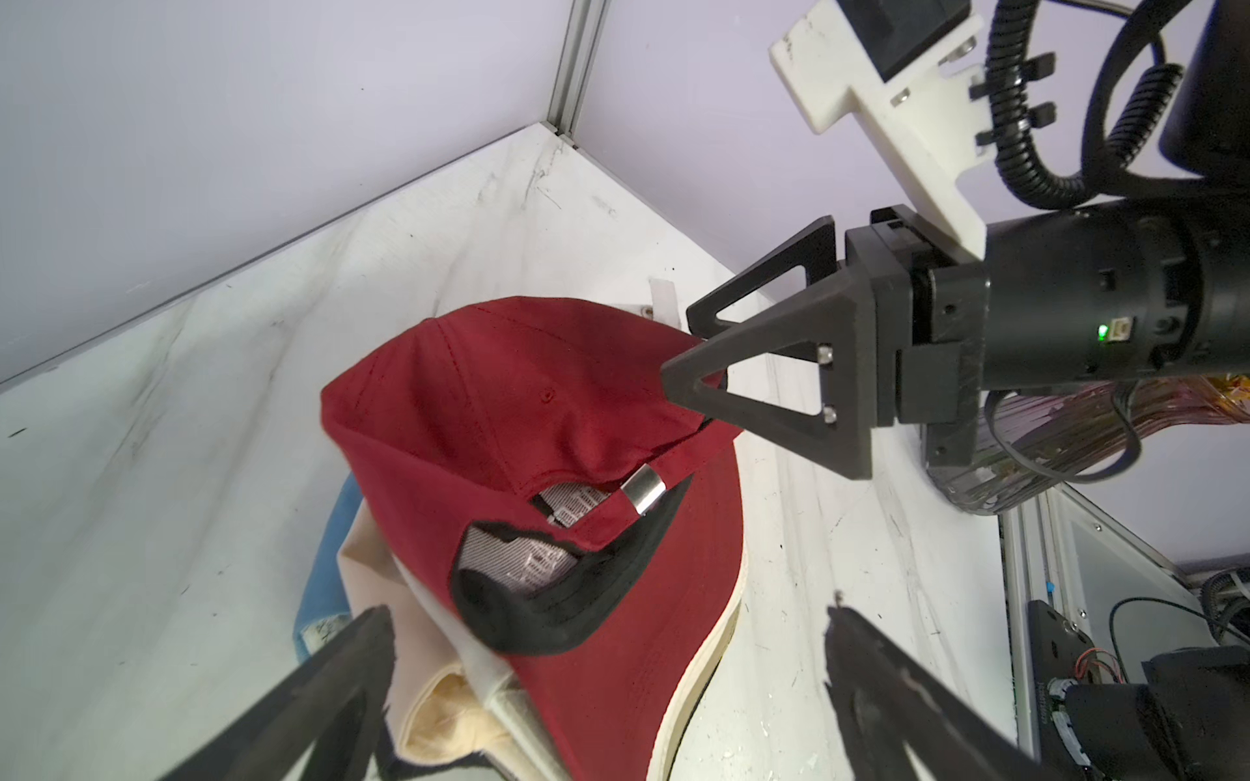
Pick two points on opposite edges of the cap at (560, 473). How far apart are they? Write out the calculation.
Physical span ≈ 22.2 cm
Edge pixels: (467, 307), (682, 689)
Span in the image = √((682 − 467)² + (689 − 307)²) = 438 px
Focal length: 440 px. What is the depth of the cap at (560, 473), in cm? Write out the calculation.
Distance from the camera = focal length × physical span / span in the image = 440 × 22.2 / 438 = 22.3 cm
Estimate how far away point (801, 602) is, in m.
0.359
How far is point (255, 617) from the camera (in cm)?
23.4
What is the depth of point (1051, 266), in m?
0.136
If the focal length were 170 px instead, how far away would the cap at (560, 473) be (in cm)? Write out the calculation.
Distance from the camera = focal length × physical span / span in the image = 170 × 22.2 / 438 = 8.6 cm
